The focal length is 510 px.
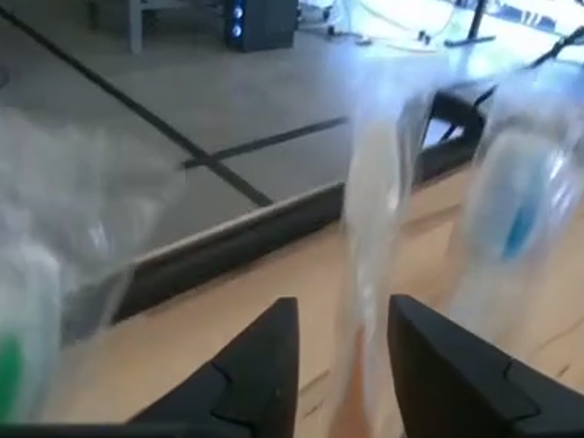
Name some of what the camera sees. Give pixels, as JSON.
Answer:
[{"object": "blue wrapped toothbrush", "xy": [518, 200]}, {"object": "pale pink wrapped toothbrush", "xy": [369, 229]}]

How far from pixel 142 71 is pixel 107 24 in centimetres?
102.9

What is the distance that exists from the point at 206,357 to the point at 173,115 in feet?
8.238

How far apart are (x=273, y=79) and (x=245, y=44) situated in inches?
20.60

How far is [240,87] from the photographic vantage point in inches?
121.22

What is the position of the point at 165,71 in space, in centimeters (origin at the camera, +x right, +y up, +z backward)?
(-78.0, 91.2, -315.0)

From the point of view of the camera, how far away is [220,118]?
2.665 meters

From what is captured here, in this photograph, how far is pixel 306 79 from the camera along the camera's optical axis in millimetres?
3293

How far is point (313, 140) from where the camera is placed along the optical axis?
256.0 centimetres

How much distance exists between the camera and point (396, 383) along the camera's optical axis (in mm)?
98

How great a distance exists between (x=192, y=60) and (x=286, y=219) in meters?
3.231

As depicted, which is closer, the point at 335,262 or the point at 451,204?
the point at 335,262

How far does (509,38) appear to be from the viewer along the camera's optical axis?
4.365 m

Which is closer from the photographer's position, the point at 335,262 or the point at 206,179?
the point at 335,262

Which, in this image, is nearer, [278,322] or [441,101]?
[278,322]

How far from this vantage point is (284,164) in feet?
7.626

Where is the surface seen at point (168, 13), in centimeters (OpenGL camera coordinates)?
(-101.7, 170.1, -420.6)

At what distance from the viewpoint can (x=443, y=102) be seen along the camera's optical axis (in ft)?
1.763
